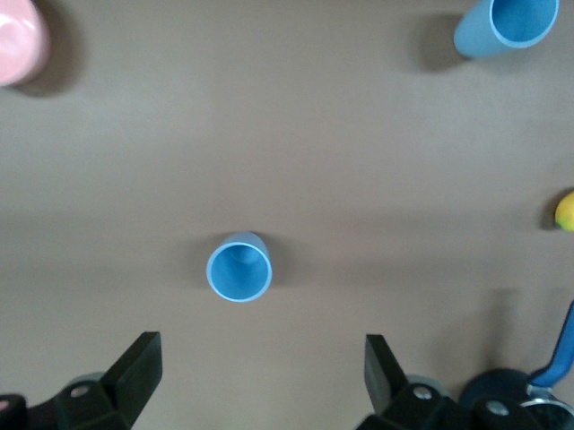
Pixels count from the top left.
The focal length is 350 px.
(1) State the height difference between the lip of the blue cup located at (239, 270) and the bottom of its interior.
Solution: 4.0 in.
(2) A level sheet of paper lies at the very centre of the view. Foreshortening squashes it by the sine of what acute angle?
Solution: 78 deg.
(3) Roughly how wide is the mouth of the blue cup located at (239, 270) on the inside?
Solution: 2.9 in.
